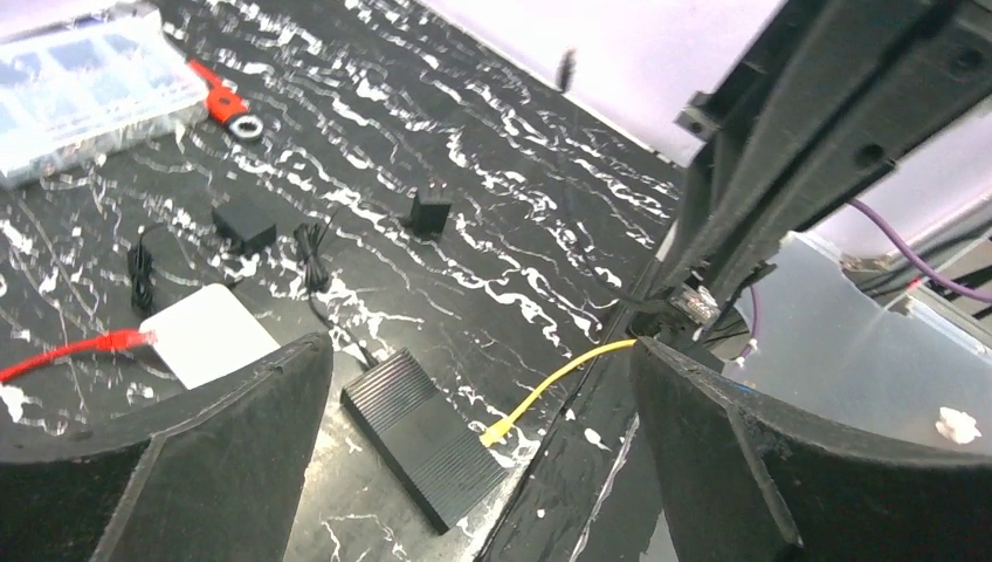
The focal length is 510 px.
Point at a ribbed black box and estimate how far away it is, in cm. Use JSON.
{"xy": [449, 473], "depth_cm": 40.0}
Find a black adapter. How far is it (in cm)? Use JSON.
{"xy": [242, 223], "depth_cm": 46.9}
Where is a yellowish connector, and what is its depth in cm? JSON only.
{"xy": [494, 433], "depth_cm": 43.8}
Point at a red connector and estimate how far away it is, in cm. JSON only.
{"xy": [122, 340], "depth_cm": 38.5}
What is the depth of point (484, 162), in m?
0.644
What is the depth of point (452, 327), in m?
0.502
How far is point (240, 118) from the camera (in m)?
0.557
